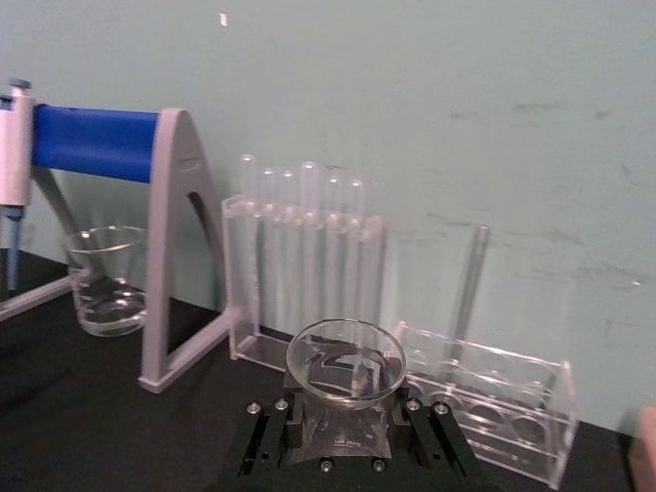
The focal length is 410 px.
Prompt: Compute the depth of point (256, 114) in camera coordinates. A rough figure will do. Don't use digits.
Response: forty-three centimetres

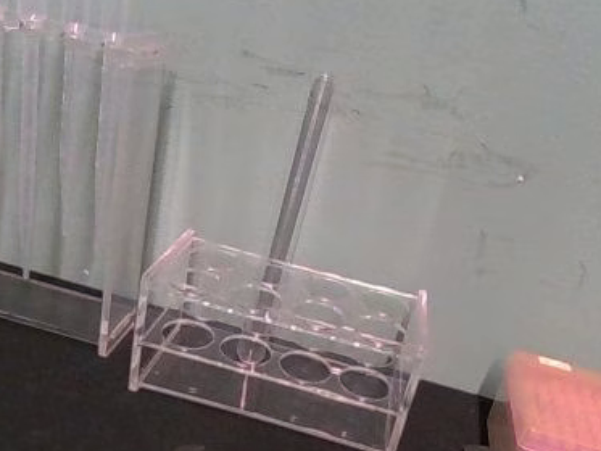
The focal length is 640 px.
Prompt: Compute the depth of point (95, 429) in camera coordinates. A rough figure will do. Don't use digits.
Response: thirty-two centimetres

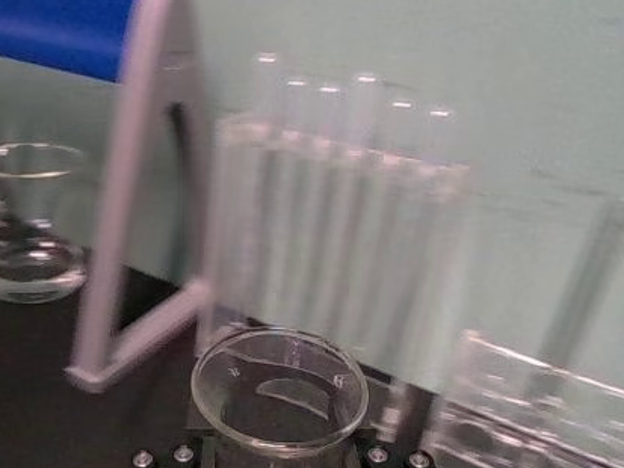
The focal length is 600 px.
Prompt: Compute the depth of point (434, 272) in camera coordinates. A rough figure will do. Don't use digits.
Response: forty-three centimetres

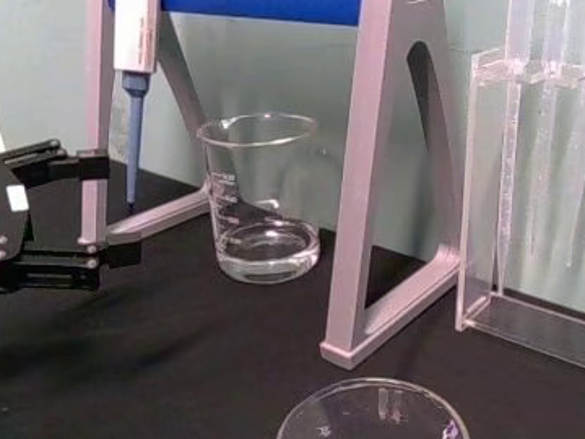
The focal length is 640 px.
Prompt: Compute the depth of point (49, 25) in camera coordinates. A rough figure will do. Don't use digits.
Response: eighty-three centimetres

